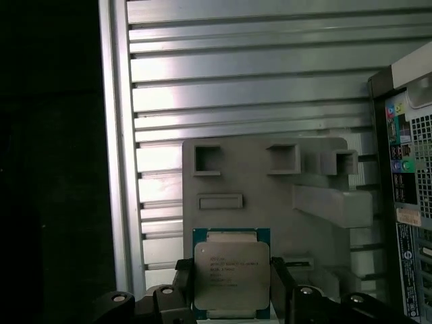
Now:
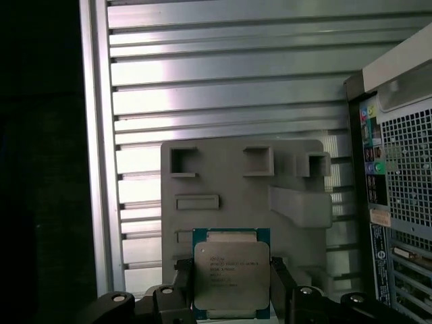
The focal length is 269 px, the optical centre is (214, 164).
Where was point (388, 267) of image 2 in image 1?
[415, 268]
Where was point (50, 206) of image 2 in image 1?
[56, 206]
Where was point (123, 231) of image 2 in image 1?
[143, 230]
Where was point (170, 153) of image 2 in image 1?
[194, 151]
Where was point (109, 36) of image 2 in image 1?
[129, 32]
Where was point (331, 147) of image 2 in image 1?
[354, 145]
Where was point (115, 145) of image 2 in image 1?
[135, 143]
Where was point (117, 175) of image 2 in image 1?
[137, 173]
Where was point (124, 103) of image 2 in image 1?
[143, 100]
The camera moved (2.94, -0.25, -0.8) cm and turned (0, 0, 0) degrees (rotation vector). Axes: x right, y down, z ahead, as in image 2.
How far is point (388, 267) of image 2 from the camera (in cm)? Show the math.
In image 1: (415, 268)
Lens distortion: small
Without the rotation = (415, 268) rotated by (0, 0, 0) degrees = (415, 268)
Parallax in x = 415 - 388 = 27 px
Pixels from centre = 415 - 214 = 201 px
Depth = (focal length * move right - pixels from centre * move ahead) / parallax = (269 * 2.94 - 201 * (-0.8)) / 27 = (790.86 - (-160.8)) / 27 = 951.66 / 27 = 35.2 cm
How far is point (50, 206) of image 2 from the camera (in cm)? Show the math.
In image 1: (56, 206)
Lens distortion: small
Without the rotation = (56, 206) rotated by (0, 0, 0) degrees = (56, 206)
Parallax in x = 56 - 50 = 6 px, too small to triangulate
Depth ~ 117.3 cm
